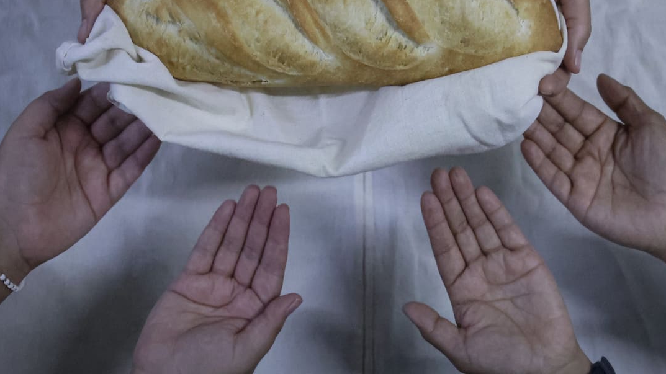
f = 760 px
Depth of the loaf of bread from the viewer? Roughly is fine.
59 cm

Depth of the spot at pixel x=168, y=1 from the viewer? Roughly is fine.
60 cm

Depth of the spot at pixel x=33, y=166 from the viewer? Roughly is fine.
61 cm

Depth of the spot at pixel x=262, y=263 from the viewer? Roughly is fine.
63 cm

Depth of the spot at pixel x=315, y=280 from the viewer? Roughly is fine.
73 cm

Give me the direct distance from the spot at pixel x=315, y=280 to the loaf of bread at x=334, y=8. Roughly is fine.
28 cm

How far from the spot at pixel x=262, y=263 is the spot at pixel x=168, y=1? Roughly is fine.
23 cm

